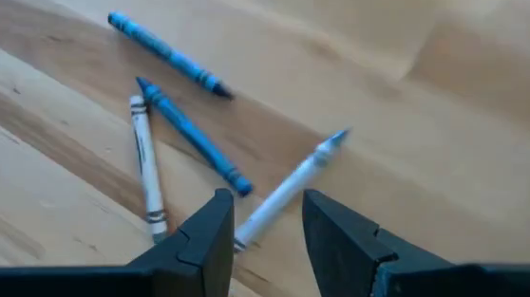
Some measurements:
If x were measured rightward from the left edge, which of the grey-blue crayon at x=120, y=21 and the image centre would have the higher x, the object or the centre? the centre
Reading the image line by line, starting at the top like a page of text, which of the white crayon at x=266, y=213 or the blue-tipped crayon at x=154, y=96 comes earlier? the blue-tipped crayon
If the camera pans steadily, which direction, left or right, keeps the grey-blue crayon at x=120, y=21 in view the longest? left
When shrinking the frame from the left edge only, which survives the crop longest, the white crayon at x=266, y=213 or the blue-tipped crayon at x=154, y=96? the white crayon
